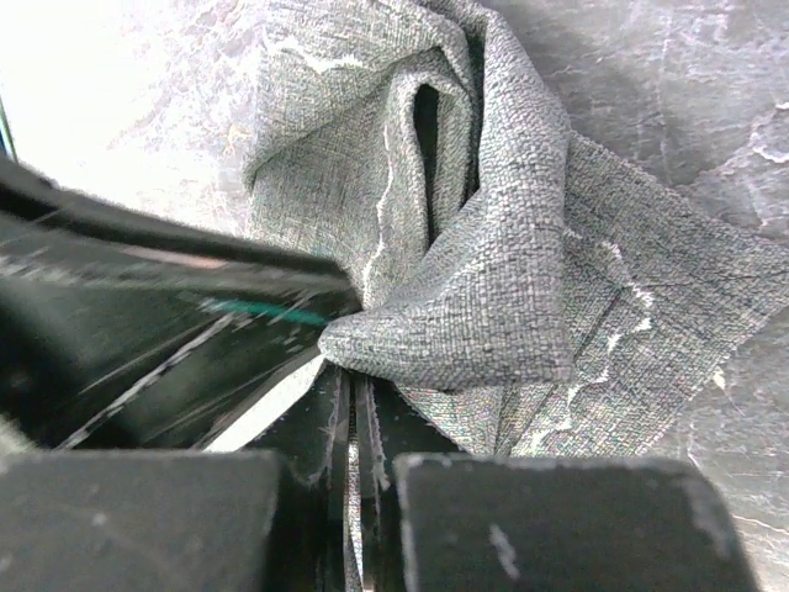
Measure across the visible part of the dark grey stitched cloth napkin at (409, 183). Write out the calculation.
True size ≈ 14.1 cm
Edges: (263, 65), (682, 402)
Apparent size = √((682 - 263)² + (402 - 65)²) = 538 px
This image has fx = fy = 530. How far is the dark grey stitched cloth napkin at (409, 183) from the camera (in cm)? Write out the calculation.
Distance = focal length · true size / apparent size = 530 · 14.1 / 538 = 13.9 cm
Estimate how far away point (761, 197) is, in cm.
10.8
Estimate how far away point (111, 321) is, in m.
0.11
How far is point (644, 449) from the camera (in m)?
0.14
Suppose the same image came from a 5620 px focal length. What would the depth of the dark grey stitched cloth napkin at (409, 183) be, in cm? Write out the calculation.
Distance = focal length · true size / apparent size = 5620 · 14.1 / 538 = 147.3 cm
